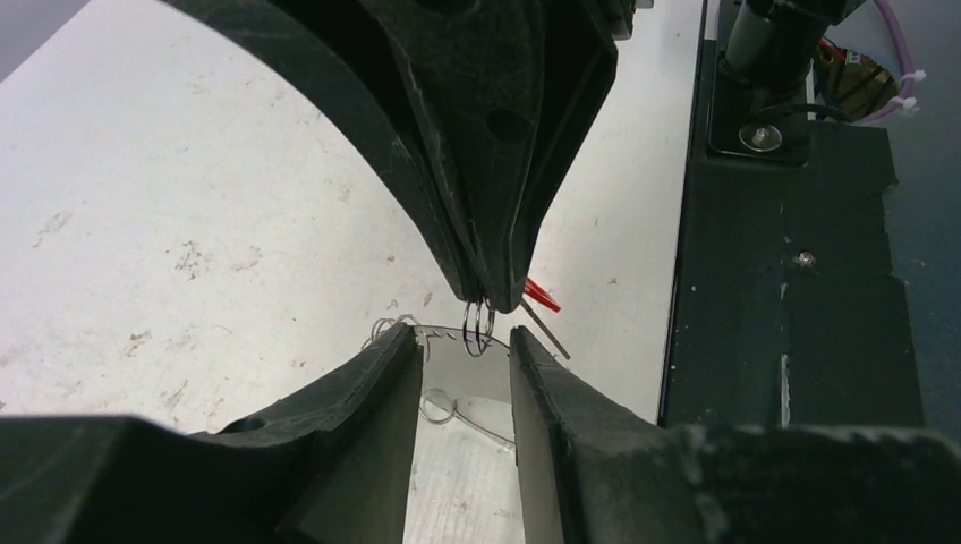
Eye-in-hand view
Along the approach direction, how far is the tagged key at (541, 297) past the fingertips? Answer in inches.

4.4 inches.

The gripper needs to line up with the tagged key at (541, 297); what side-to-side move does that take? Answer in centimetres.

4.5 centimetres right.

